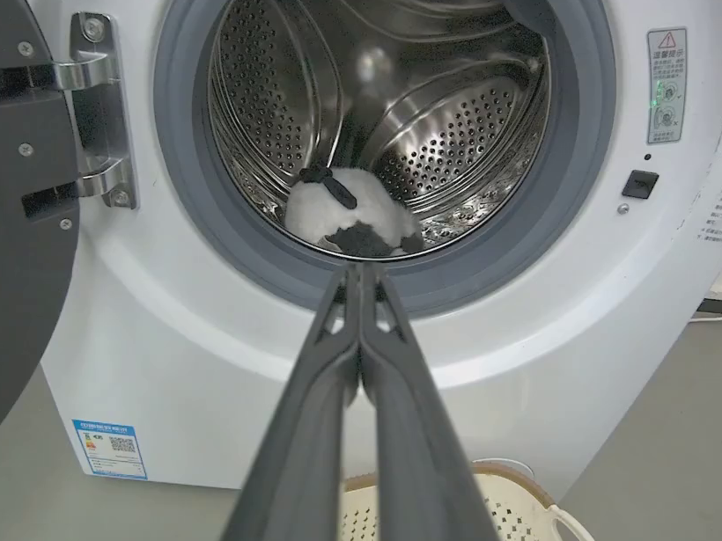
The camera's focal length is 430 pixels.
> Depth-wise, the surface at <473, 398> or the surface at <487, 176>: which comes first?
The surface at <473, 398>.
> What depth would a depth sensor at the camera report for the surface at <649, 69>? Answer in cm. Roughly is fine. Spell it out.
Twenty-nine centimetres.
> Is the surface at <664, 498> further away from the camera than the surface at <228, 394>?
Yes.
